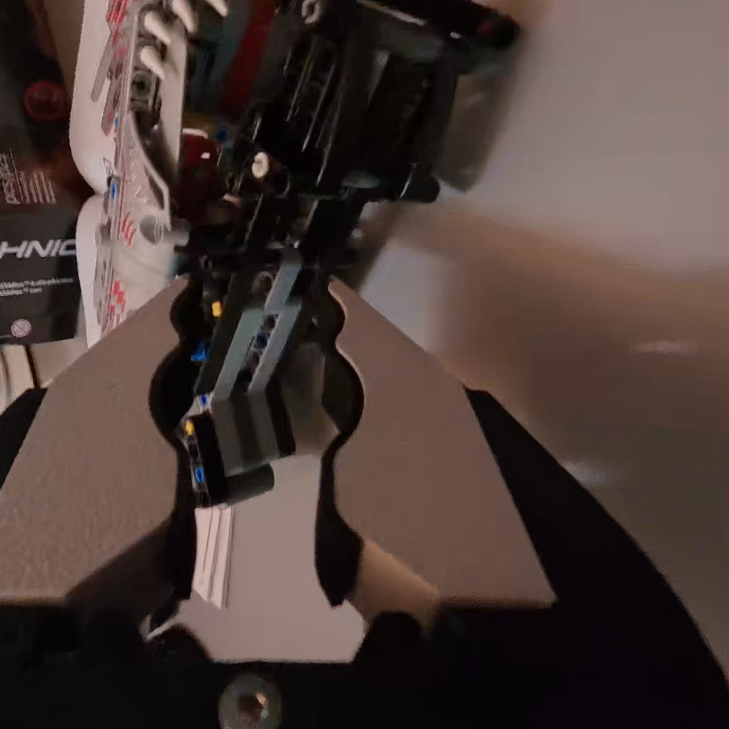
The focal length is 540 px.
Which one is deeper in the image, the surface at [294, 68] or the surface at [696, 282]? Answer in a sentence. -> Comparing the surface at [696, 282] with the surface at [294, 68], the object at greater depth is the surface at [696, 282].
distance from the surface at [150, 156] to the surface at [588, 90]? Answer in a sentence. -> Measured in 3D, the distance from the surface at [150, 156] to the surface at [588, 90] is 11.3 centimeters.
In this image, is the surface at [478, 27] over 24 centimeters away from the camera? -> no
